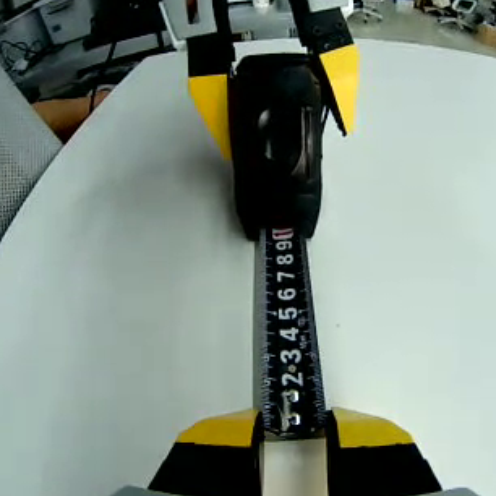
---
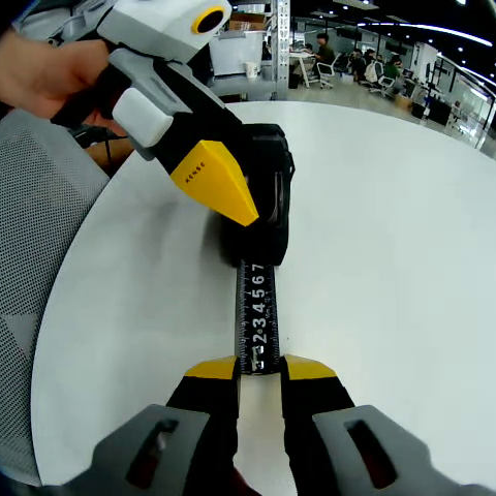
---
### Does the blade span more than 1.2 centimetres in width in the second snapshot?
Yep.

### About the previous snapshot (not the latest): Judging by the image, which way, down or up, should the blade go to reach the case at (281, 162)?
Up.

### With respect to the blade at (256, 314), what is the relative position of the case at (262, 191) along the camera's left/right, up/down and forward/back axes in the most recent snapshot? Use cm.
Right by 0.3 centimetres; up by 7.1 centimetres; back by 0.3 centimetres.

